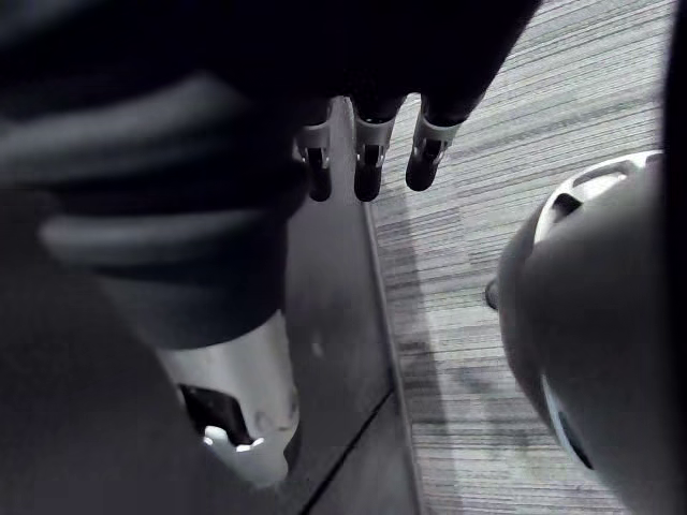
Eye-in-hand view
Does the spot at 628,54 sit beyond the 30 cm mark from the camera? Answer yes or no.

yes

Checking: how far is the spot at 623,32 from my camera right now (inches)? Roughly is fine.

19 in

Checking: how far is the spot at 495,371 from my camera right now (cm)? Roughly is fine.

54 cm

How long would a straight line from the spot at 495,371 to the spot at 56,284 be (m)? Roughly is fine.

0.59 m

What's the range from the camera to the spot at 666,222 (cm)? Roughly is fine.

11 cm

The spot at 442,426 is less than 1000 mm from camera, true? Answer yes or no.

yes

